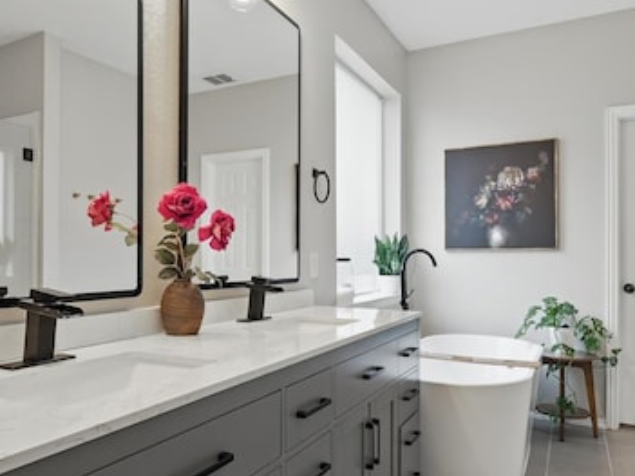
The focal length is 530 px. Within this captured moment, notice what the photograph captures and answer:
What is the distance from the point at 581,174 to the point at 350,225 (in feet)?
5.27

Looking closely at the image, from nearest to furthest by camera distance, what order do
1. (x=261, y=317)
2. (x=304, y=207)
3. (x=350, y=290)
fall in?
1. (x=261, y=317)
2. (x=304, y=207)
3. (x=350, y=290)

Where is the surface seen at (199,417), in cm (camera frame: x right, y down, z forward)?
(-22, 33, 98)

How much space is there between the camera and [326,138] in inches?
109

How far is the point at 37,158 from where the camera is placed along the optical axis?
1.30m

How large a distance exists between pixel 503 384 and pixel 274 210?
130 cm

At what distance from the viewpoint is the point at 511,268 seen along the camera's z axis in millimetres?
3845

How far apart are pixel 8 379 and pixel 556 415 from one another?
10.7 feet

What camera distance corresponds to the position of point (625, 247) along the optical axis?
360cm

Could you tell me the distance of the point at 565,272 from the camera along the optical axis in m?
3.69

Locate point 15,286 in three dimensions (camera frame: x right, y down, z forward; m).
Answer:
(-0.71, 0.12, 1.23)

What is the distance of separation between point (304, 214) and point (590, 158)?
2.25 metres

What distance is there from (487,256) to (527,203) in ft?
1.50

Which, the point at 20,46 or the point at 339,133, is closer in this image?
the point at 20,46

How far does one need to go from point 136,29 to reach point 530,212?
118 inches

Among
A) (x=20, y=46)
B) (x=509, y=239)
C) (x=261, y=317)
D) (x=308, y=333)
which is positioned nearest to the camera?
(x=20, y=46)

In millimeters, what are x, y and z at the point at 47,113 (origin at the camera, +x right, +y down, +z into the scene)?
(-683, -314, 1342)

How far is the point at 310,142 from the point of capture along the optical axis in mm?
2602

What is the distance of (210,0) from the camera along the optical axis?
76.2 inches

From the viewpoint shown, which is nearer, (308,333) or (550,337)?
(308,333)

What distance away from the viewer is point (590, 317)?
359 centimetres

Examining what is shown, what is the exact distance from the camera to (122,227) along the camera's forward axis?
5.07 feet

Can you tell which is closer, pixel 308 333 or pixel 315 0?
pixel 308 333
